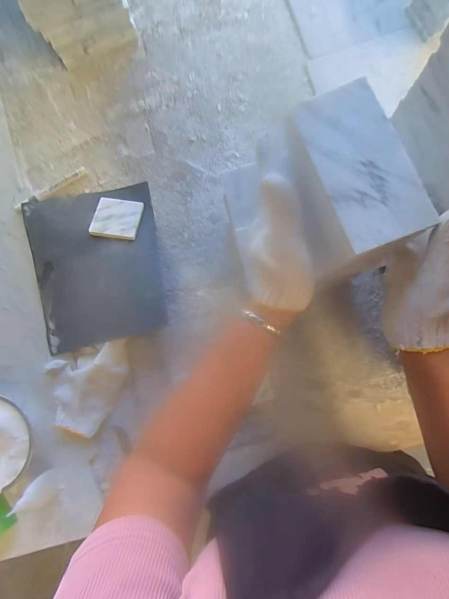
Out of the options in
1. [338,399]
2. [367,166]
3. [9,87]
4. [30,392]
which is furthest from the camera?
[9,87]

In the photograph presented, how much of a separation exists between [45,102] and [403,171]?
2.147 ft

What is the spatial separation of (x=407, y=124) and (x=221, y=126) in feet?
1.123

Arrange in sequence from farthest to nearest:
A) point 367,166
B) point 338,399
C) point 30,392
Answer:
point 30,392
point 338,399
point 367,166

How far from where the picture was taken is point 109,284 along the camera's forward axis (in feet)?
1.763

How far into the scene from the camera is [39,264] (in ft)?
1.875

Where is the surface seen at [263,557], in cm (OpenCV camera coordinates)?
(2.6, 17.1, 21.3)

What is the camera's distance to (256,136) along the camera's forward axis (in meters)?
0.564

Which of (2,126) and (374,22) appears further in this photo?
(2,126)

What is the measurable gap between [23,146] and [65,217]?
193 mm

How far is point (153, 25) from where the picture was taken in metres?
0.609

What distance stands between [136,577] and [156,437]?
107mm

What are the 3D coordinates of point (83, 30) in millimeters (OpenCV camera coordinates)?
(-249, -473, 565)

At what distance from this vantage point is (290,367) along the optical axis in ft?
1.694

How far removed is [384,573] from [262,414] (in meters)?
0.322

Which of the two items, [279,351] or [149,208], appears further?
[149,208]

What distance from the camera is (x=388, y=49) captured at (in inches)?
21.02

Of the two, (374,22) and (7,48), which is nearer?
(374,22)

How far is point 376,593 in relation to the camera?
0.626 feet

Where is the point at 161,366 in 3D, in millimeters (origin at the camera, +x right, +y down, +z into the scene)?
(-108, 113, 547)

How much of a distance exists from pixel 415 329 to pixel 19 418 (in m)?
0.581

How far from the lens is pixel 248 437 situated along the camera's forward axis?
0.519 metres

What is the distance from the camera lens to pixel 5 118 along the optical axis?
61.3 centimetres
